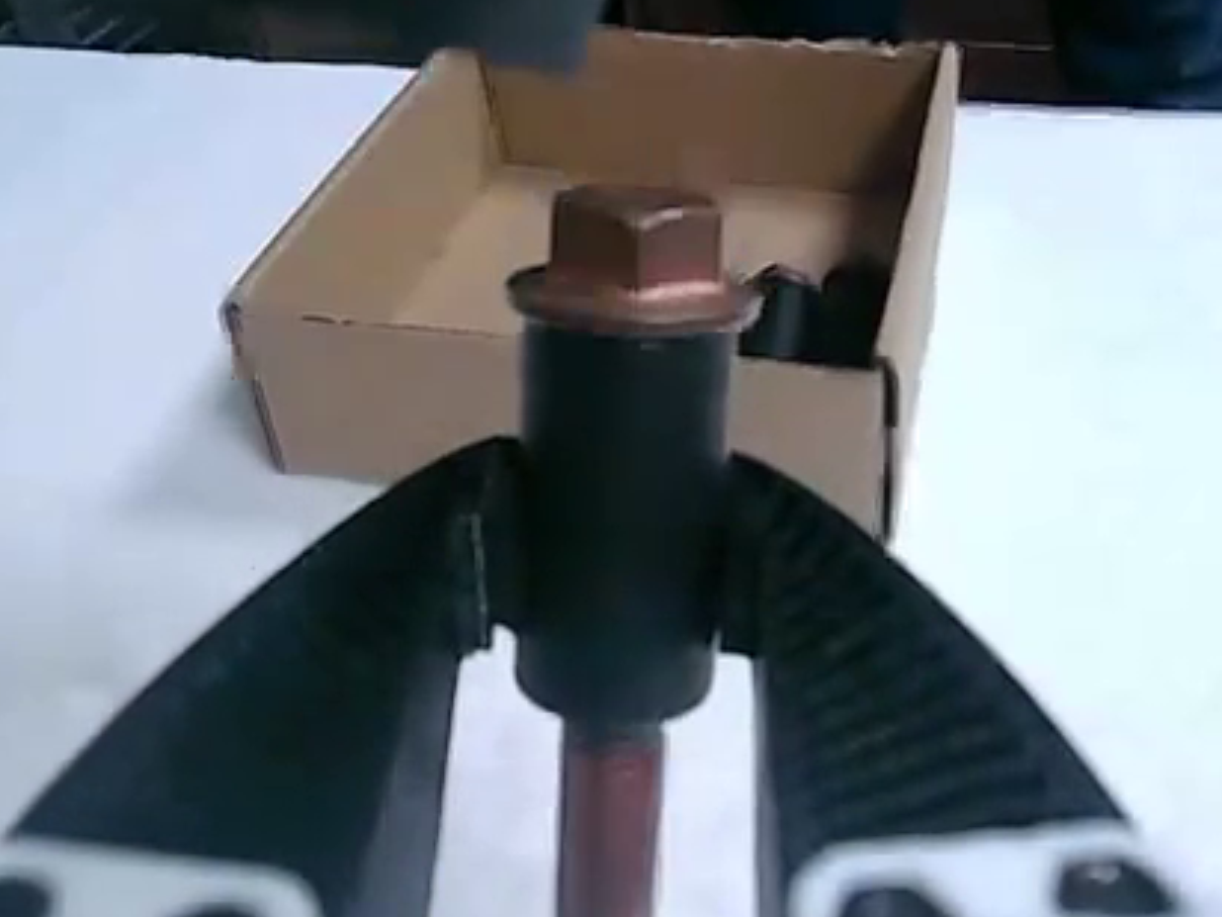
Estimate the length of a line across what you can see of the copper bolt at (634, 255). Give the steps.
Actual span ≈ 1.3 cm
Opposite edges: (631, 330), (638, 187)
Apparent span = √((638 − 631)² + (330 − 187)²) = 143 px
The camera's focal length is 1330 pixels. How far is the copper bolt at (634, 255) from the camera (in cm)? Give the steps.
Distance from the camera = focal length × actual span ÷ apparent span = 1330 × 1.3 ÷ 143 = 12.1 cm
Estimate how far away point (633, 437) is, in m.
0.12
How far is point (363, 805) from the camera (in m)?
0.08
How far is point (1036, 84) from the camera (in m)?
1.34
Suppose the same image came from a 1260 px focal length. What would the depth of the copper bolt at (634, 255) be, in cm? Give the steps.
Distance from the camera = focal length × actual span ÷ apparent span = 1260 × 1.3 ÷ 143 = 11.5 cm
